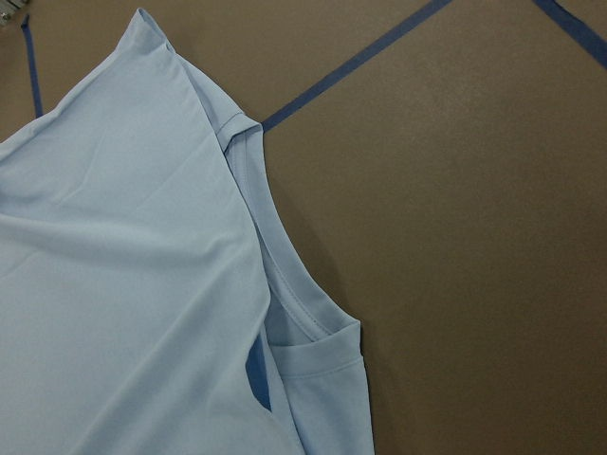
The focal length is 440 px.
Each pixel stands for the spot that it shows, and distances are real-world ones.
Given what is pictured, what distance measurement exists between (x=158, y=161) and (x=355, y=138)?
16.5 cm

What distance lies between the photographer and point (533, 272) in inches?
8.56

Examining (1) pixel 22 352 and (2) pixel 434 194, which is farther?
(1) pixel 22 352

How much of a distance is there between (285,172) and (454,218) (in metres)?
0.117

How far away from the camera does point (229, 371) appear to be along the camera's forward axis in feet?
0.874

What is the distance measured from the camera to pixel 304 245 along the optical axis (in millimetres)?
277

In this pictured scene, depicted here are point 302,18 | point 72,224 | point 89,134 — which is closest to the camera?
point 302,18

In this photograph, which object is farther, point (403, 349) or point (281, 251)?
point (281, 251)

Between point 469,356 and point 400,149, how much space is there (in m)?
0.125

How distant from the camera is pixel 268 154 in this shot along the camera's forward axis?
0.311m

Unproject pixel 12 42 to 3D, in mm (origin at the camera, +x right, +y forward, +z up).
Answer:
(-351, 524, 221)

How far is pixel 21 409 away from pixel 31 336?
5.5 centimetres

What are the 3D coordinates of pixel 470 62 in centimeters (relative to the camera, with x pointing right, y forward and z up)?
(10.1, 26.5, 9.9)

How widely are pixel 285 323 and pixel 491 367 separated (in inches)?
4.56

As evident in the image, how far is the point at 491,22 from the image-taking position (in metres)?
0.268

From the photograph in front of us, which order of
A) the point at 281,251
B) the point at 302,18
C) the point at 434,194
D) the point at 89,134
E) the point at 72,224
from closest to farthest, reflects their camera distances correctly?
the point at 434,194
the point at 281,251
the point at 302,18
the point at 72,224
the point at 89,134

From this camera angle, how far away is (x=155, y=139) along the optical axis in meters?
0.362

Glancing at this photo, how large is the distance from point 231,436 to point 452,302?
148 mm

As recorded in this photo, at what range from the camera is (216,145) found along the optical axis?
1.065 feet

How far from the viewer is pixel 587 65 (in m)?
0.236

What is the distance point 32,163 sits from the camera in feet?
1.403

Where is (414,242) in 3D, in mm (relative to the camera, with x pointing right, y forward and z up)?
(62, 247, -9)

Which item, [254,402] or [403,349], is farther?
[254,402]
